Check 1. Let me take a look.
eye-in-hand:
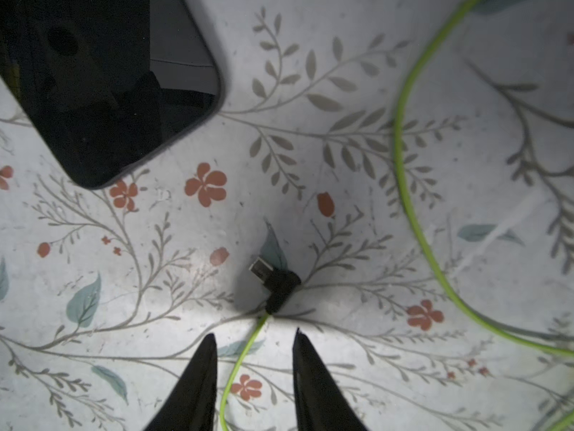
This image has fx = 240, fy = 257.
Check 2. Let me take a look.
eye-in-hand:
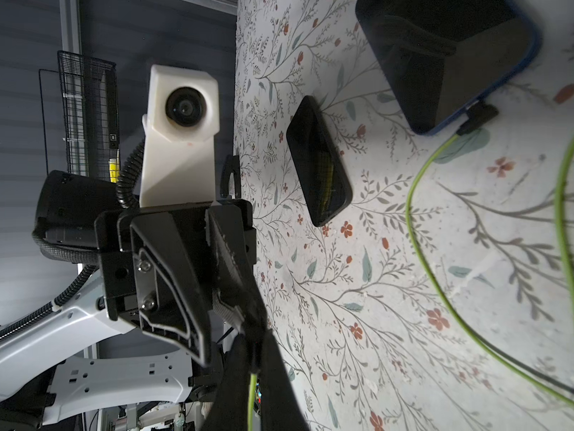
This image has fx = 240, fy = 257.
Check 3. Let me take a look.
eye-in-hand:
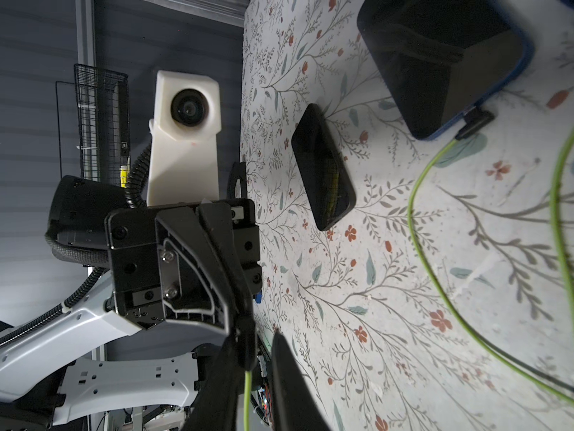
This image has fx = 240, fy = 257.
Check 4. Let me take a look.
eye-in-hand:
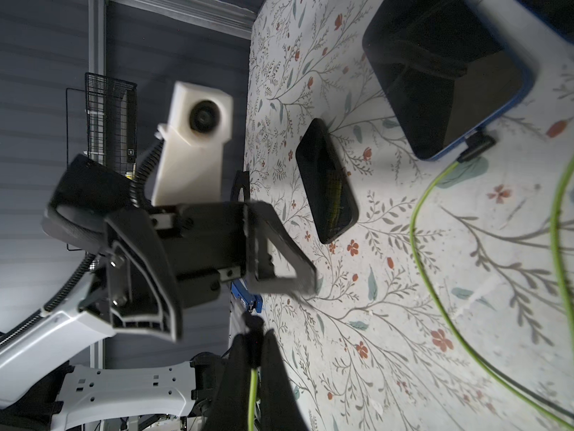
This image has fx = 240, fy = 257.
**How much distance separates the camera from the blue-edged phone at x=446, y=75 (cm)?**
about 18.3 centimetres

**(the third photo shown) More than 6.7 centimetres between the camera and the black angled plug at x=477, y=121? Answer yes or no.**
yes

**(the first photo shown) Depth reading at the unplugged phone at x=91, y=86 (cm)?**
about 7.7 centimetres

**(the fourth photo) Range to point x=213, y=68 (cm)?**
about 64.8 centimetres

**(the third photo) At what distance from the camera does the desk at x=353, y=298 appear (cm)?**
about 26.8 centimetres

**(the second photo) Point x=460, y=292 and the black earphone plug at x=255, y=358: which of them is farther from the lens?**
point x=460, y=292

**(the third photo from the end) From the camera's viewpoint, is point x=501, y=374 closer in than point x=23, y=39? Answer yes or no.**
yes

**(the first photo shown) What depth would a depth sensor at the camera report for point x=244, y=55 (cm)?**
about 8.3 centimetres

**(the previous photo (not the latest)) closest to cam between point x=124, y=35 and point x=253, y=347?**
point x=253, y=347

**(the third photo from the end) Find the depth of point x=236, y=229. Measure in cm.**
about 13.7 centimetres

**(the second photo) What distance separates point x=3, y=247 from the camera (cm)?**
about 47.6 centimetres

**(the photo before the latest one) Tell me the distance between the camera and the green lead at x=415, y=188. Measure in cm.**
about 20.2 centimetres

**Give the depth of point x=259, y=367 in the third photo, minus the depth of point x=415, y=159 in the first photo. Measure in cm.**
37.4 centimetres

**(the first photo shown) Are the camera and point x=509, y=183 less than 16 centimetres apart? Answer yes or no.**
yes

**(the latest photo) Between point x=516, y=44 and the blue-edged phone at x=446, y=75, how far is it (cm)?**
about 3.4 centimetres

